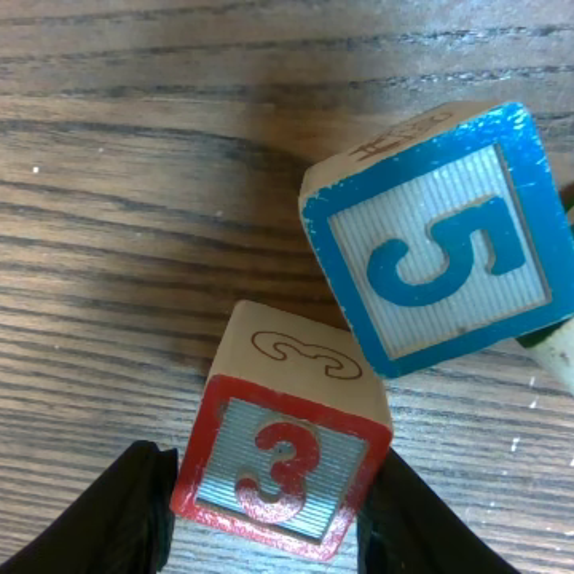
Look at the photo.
1. What is the current distance between the fingertips and the bright blue printed cube?
approximately 5.7 cm
